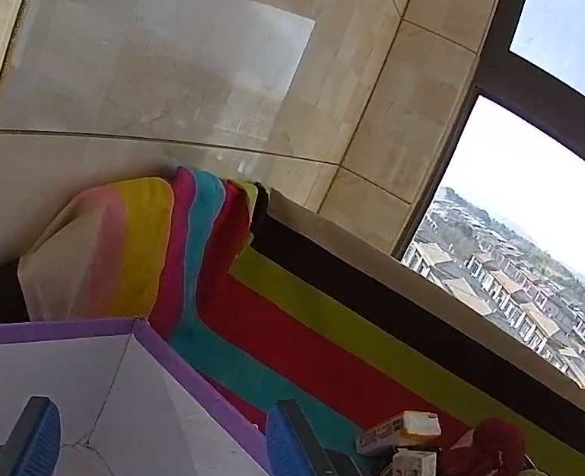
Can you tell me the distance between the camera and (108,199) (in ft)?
0.839

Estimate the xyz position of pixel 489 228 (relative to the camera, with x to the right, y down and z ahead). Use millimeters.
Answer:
(419, -27, 924)

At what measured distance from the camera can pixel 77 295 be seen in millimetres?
252

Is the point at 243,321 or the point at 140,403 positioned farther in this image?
the point at 243,321

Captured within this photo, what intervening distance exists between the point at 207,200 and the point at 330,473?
308 millimetres

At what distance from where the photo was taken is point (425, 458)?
346 millimetres

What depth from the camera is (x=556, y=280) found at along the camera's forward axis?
895 millimetres

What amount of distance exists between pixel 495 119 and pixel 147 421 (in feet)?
2.919

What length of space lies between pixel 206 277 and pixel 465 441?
0.320m

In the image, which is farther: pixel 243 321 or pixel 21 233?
pixel 243 321

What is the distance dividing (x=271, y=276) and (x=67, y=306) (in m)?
0.279

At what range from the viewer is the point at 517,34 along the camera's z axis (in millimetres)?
824

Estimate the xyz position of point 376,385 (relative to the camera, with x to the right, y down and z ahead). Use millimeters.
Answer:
(97, 156, 491)

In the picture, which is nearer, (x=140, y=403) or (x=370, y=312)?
(x=140, y=403)

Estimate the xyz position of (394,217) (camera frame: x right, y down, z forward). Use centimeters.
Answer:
(17.6, -3.6, 78.9)

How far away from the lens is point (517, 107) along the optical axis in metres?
0.856

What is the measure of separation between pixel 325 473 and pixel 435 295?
447 mm

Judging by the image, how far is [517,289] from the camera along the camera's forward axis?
0.923m

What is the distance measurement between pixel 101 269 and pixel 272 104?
253mm

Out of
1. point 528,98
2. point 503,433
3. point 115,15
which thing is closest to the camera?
point 115,15

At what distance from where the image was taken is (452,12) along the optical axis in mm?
688

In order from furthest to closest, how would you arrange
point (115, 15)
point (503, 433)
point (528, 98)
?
point (528, 98)
point (503, 433)
point (115, 15)

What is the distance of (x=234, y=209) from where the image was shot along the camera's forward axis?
435mm
